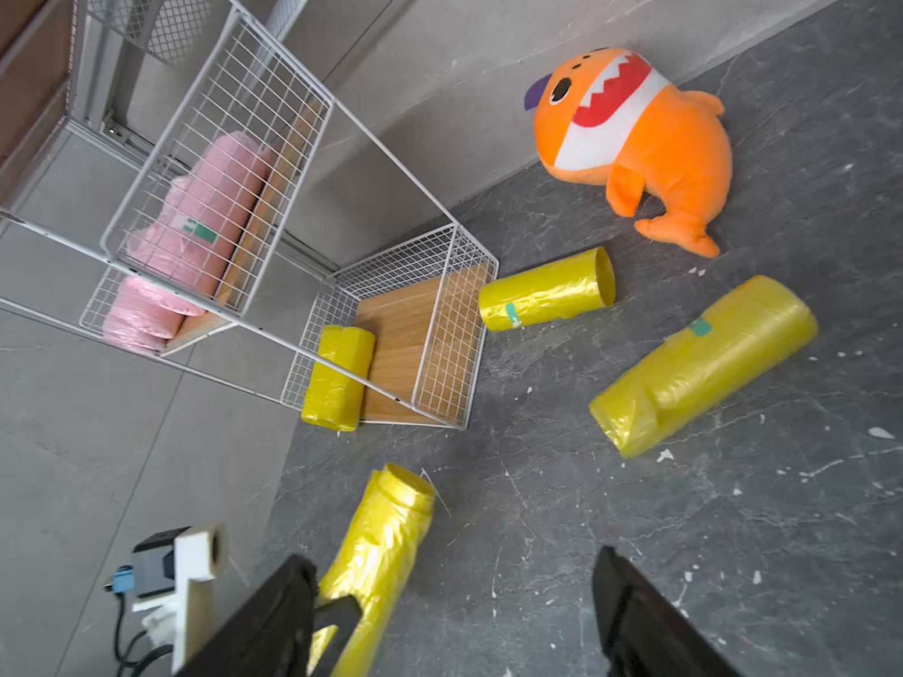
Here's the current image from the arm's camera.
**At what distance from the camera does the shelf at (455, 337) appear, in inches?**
18.4

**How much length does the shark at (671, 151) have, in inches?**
7.5

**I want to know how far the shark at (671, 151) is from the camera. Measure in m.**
0.314

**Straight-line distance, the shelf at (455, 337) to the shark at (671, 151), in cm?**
27.0

